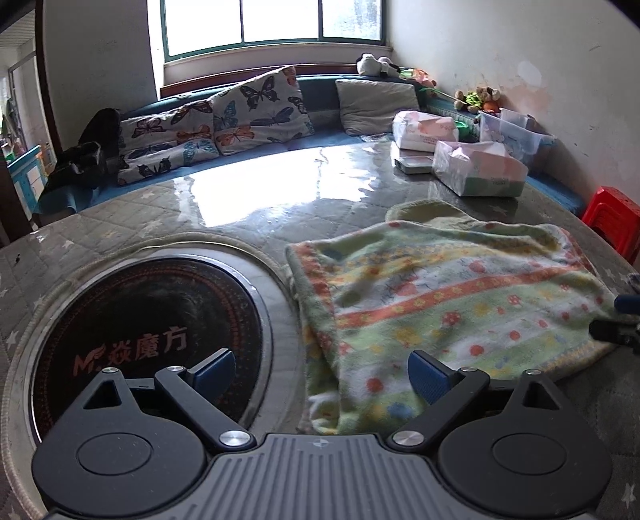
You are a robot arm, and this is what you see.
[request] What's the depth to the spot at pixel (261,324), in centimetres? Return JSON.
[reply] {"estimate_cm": 21.4}
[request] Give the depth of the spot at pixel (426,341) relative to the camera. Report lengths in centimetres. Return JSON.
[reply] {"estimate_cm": 16.7}
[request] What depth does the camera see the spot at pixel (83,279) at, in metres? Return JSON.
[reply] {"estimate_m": 0.252}
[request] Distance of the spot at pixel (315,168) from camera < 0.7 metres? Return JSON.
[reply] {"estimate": true}
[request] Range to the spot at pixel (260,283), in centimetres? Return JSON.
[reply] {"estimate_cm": 24.5}
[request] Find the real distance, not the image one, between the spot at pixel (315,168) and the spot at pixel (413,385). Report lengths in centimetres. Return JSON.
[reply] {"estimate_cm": 36.2}
